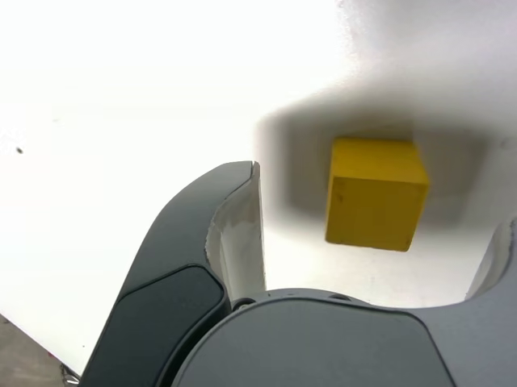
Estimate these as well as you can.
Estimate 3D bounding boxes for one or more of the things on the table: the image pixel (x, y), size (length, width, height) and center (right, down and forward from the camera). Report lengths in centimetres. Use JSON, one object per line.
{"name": "yellow cube", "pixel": [378, 189], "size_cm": [3.9, 3.8, 4.2], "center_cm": [5.5, -0.3, 15.7]}

